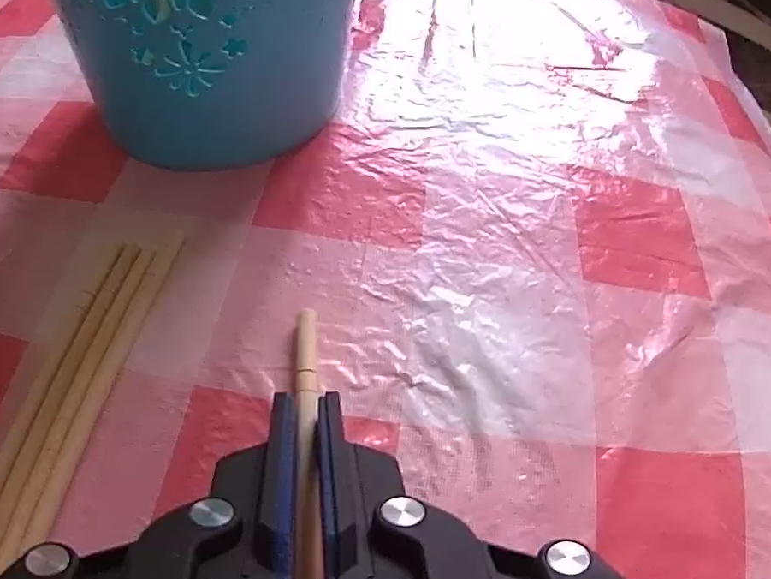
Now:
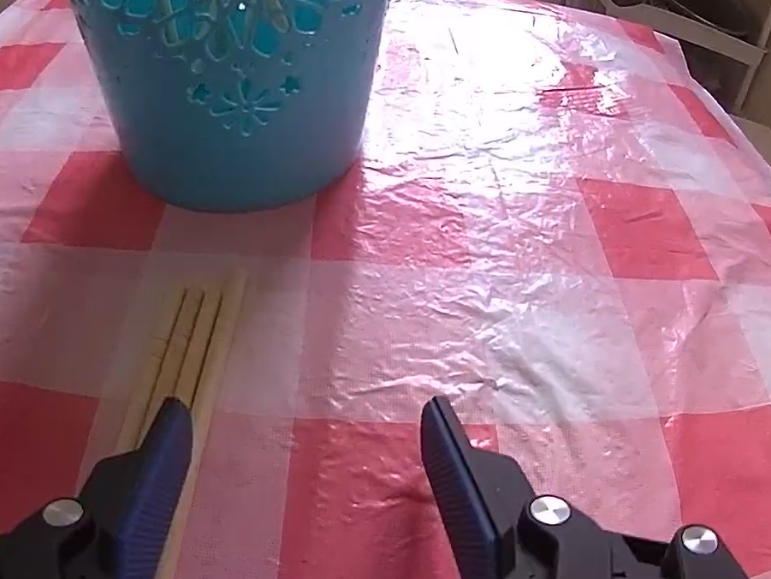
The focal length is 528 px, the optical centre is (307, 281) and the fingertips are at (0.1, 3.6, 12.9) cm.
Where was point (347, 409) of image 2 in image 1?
[248, 384]
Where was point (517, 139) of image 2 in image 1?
[510, 115]
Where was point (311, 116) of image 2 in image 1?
[264, 79]
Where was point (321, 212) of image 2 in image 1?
[275, 177]
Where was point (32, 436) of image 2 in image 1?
out of view
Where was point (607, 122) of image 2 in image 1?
[621, 108]
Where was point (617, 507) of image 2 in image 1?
[518, 539]
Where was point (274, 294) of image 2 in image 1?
[205, 258]
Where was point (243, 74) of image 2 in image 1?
[182, 36]
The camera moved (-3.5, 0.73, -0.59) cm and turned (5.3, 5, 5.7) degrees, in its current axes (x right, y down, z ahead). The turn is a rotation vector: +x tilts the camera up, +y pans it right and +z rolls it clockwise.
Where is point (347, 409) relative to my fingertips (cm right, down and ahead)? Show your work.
In image 1: (248, 384)
Lens distortion: small
With the camera's turn undone = (248, 384) rotated by (-5.3, -5, -5.7) degrees = (212, 445)
Disparity in x = 212 − 347 = -135 px
Pixels from centre = 212 − 307 = -95 px
Depth = (focal length × move right − pixels from centre × move ahead) / disparity = (528 × (-3.5) − (-95) × (-0.59)) / (-135) = (-1848 − 56.05) / (-135) = -1904.05 / (-135) = 14.1 cm
Right of the camera = (x − centre x) × depth / focal length = (347 − 307) × 14.1 / 528 = 1.1 cm
Down from the camera = (y − centre y) × depth / focal length = (409 − 281) × 14.1 / 528 = 3.4 cm
Offset = (right, down, depth) − fingertips = (1.1, 3.4, 14.1) − (0.1, 3.6, 12.9) = (1.0, -0.2, 1.2) cm
Would closing now pinch that exact spot? maybe
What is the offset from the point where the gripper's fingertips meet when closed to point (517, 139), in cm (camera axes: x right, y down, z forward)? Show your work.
In image 1: (510, 115)
Lens distortion: significant, but it mostly cancels in the depth
With the camera's turn undone = (510, 115) rotated by (-5.3, -5, -5.7) degrees = (440, 155)
Disparity in x = 440 − 517 = -77 px
Pixels from centre = 440 − 307 = 133 px
Depth = (focal length × move right − pixels from centre × move ahead) / disparity = (528 × (-3.5) − 133 × (-0.59)) / (-77) = (-1848 − (-78.47)) / (-77) = -1769.53 / (-77) = 23.0 cm
Right of the camera ≈ 10.0 cm
Down from the camera ≈ -6.8 cm
Offset = (right, down, depth) − fingertips = (10.0, -6.8, 23.0) − (0.1, 3.6, 12.9) = (9.9, -10.4, 10.1) cm
Would closing now pinch that exact spot? no
